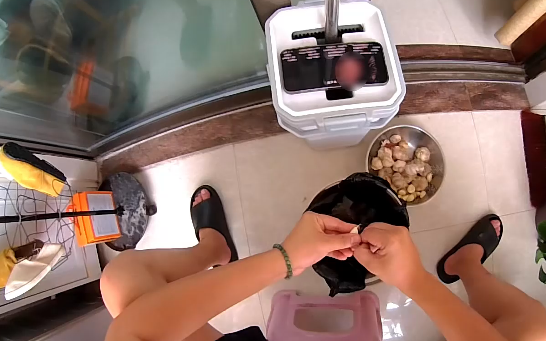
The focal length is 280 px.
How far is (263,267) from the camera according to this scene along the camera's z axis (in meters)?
0.361

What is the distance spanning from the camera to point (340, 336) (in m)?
0.544

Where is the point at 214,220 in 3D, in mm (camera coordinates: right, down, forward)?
(-185, 149, 850)

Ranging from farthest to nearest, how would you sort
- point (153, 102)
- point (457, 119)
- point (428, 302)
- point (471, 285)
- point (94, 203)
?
point (153, 102) > point (94, 203) > point (457, 119) > point (471, 285) > point (428, 302)

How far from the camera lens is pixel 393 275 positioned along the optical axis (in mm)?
344

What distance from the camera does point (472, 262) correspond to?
566 mm

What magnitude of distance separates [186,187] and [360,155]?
0.588 meters

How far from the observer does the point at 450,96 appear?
0.764 m

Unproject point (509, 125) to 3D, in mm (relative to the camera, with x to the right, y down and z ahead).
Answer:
(813, -206, 721)

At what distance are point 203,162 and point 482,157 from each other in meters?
0.935

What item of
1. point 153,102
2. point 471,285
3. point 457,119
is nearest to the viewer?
point 471,285

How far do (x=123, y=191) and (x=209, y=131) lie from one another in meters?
0.392

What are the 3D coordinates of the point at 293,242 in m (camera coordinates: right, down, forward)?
(0.028, 0.103, 0.393)

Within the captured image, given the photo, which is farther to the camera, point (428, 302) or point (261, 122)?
point (261, 122)

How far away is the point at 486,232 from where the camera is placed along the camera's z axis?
0.651 meters

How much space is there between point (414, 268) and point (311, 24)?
419mm

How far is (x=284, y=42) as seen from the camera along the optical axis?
16.84 inches

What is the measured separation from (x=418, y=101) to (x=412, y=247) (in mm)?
615

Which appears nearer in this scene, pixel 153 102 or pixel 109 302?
pixel 109 302

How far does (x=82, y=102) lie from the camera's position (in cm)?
87.6

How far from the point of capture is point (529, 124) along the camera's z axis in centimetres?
67.7

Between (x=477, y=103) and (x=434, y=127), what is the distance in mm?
223

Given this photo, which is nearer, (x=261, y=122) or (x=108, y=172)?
(x=261, y=122)
